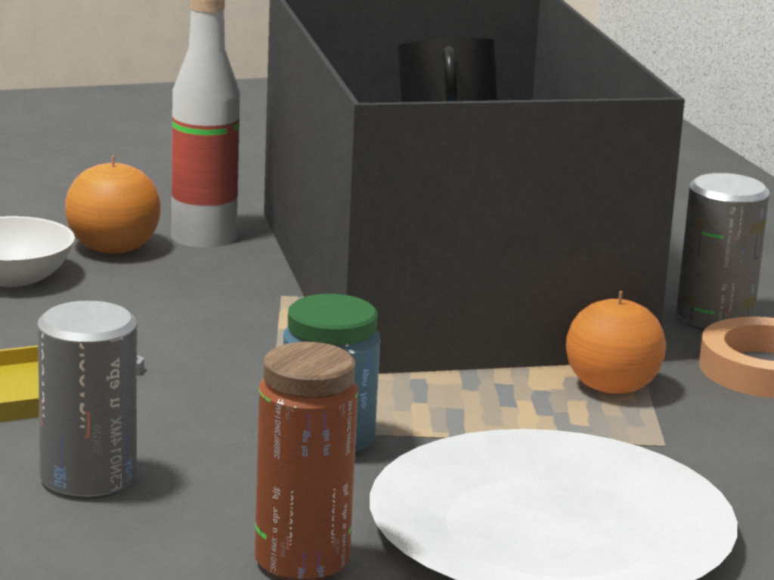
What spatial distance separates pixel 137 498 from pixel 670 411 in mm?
427

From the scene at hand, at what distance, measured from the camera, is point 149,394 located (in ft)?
5.15

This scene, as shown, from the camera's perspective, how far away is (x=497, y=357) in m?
1.64

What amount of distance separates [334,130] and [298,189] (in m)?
0.17

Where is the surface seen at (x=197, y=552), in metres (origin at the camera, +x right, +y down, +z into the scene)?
(-0.123, 0.171, 1.345)

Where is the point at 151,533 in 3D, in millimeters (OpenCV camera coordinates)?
(-155, 161, 1365)

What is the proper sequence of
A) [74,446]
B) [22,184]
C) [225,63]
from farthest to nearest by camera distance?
[22,184] → [225,63] → [74,446]

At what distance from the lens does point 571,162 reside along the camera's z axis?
159.3 cm

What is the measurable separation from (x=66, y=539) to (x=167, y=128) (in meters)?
0.92

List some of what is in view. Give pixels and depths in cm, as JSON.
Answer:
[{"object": "can", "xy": [88, 399], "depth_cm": 137.5}, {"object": "bottle", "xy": [205, 135], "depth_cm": 183.3}]

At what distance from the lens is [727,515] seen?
4.566 ft

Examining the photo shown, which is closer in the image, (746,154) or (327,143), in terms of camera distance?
(327,143)

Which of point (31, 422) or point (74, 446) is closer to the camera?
point (74, 446)

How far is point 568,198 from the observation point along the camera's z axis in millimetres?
1604

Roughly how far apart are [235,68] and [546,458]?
3.37 m

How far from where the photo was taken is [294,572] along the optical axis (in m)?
1.31

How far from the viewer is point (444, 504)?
1412 millimetres

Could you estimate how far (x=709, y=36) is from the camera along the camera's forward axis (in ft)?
7.41
